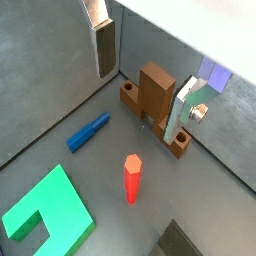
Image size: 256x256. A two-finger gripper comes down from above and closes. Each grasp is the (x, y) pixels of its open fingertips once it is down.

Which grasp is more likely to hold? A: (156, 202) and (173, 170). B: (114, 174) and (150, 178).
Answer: B

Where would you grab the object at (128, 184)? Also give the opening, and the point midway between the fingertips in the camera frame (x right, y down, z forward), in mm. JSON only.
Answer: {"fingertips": [[117, 175], [147, 179]], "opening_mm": 43, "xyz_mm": [10, 52, 225]}

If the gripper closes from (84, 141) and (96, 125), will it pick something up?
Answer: No

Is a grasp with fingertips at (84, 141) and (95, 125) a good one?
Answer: No

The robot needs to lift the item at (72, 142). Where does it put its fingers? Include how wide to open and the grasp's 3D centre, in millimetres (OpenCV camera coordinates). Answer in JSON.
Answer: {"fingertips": [[84, 120], [95, 149]], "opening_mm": 66, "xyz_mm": [-76, 8, 339]}

